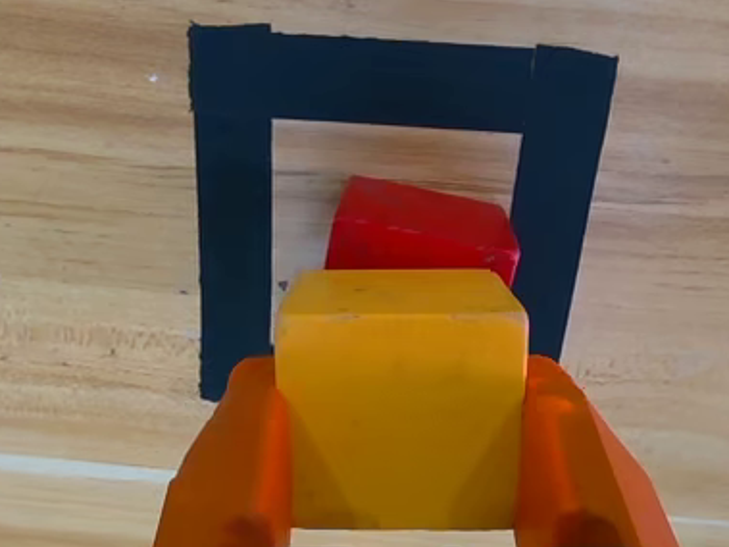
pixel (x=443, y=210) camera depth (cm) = 18.0
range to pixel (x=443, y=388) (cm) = 12.0
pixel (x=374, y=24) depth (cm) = 18.3
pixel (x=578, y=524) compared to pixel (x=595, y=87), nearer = pixel (x=578, y=524)
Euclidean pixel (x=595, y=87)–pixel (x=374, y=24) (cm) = 5.5
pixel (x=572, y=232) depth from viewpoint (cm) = 19.7
